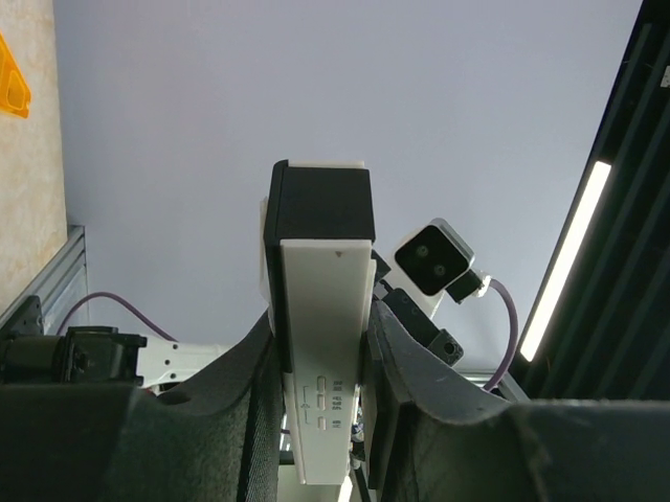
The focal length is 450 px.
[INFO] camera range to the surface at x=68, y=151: 0.726 metres
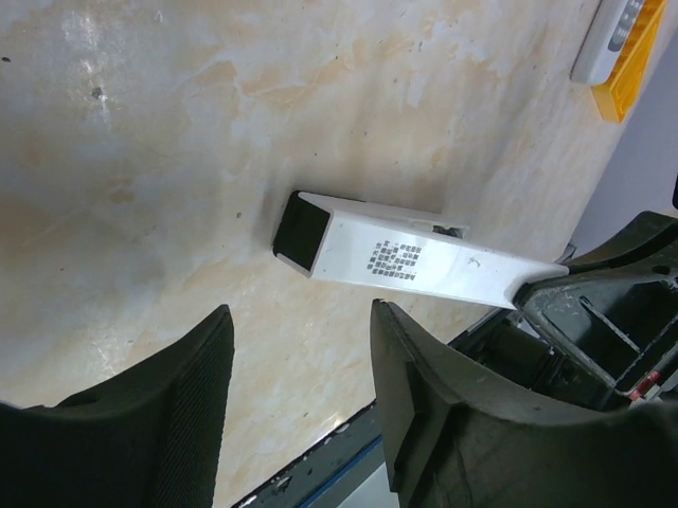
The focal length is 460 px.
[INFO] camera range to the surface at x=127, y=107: 0.116 metres
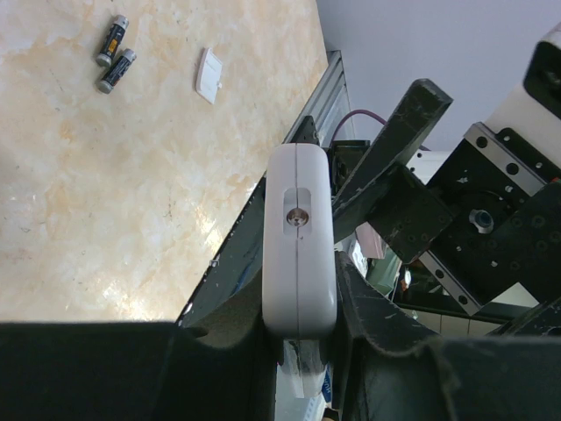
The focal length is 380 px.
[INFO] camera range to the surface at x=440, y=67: 0.706 metres
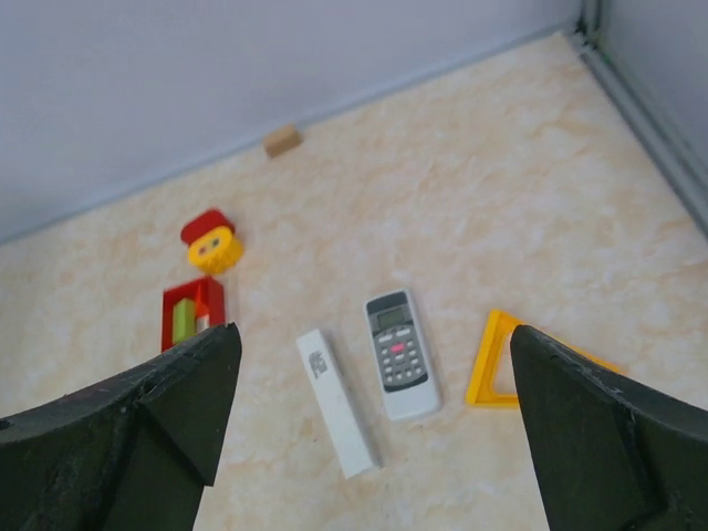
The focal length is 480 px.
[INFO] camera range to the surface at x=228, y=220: 0.632 metres
